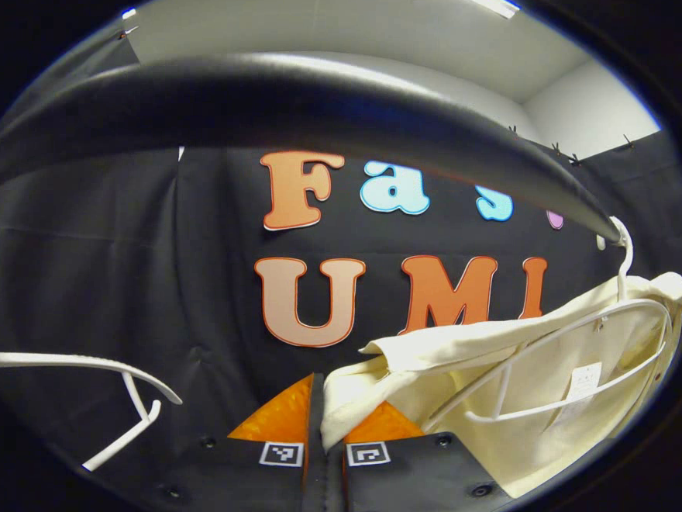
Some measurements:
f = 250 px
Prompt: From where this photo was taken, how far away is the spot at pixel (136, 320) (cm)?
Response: ~46 cm

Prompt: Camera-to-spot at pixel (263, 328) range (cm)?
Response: ~76 cm

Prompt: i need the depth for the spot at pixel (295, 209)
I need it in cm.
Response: ~78 cm

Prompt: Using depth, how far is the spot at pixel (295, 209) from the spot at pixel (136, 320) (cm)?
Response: ~62 cm

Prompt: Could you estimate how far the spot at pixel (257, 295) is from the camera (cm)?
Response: ~77 cm

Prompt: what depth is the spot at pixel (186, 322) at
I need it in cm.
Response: ~68 cm

